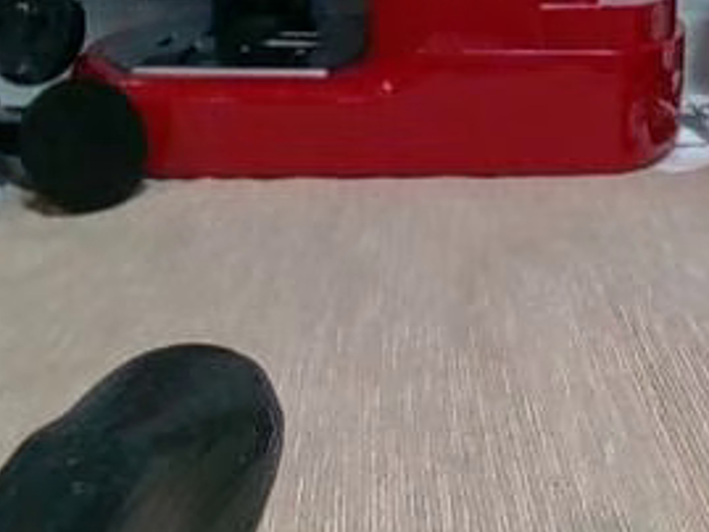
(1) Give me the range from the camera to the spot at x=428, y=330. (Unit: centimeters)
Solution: 29.7
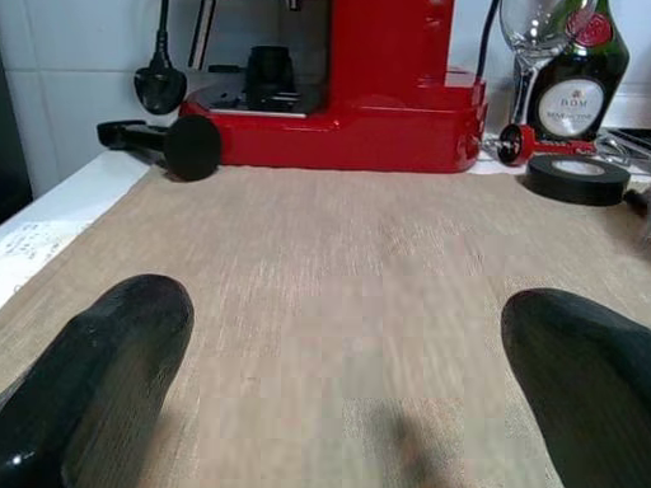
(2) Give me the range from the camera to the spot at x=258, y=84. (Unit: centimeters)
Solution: 52.2
